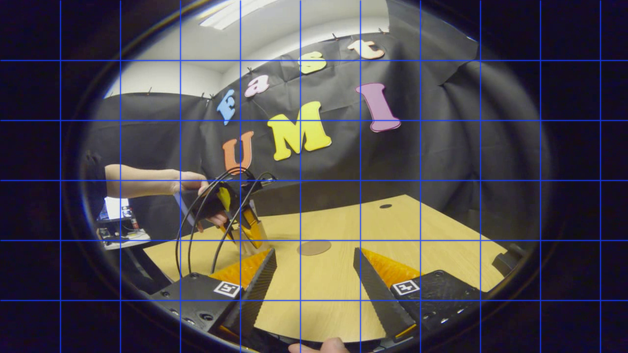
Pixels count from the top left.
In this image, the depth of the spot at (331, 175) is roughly 77.5 centimetres.
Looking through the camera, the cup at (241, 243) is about 34.3 centimetres away.
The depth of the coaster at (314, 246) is 36.4 centimetres.
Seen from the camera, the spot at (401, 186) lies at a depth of 65.9 centimetres.
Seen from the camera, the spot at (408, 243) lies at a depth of 25.5 centimetres.
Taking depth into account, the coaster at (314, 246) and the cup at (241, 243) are 18.7 centimetres apart.
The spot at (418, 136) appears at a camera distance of 59.2 centimetres.
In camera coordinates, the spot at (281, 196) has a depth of 89.4 centimetres.
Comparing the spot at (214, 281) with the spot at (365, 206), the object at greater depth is the spot at (365, 206).
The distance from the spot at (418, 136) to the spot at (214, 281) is 81.7 centimetres.
